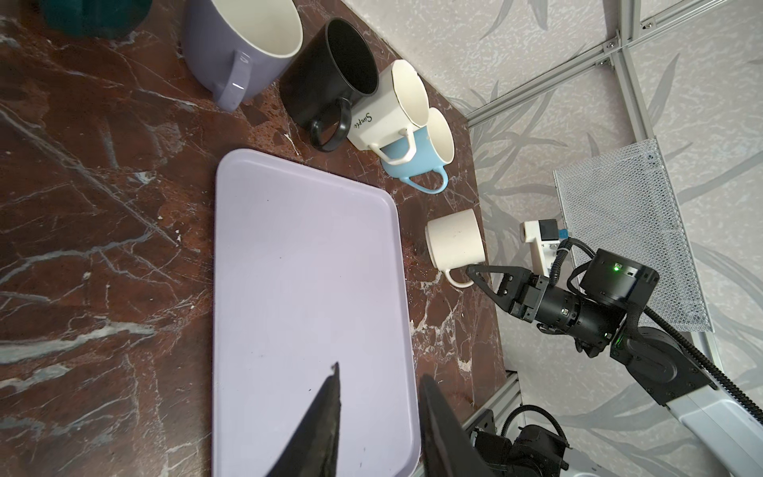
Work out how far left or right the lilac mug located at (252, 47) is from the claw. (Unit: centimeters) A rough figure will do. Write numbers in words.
Ten centimetres left.
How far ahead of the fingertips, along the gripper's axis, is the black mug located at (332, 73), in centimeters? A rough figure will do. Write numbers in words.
Twenty-six centimetres.
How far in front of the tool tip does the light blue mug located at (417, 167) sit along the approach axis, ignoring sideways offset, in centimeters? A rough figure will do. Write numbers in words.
Thirty-seven centimetres.
